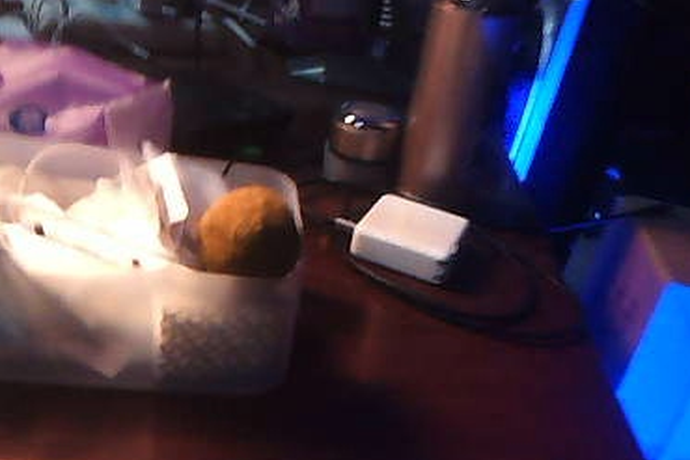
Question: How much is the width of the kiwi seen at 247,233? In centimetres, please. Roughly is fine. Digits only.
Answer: 6

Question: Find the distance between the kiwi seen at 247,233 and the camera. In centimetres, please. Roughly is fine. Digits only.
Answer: 46

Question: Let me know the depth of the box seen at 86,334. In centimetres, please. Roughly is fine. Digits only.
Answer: 47

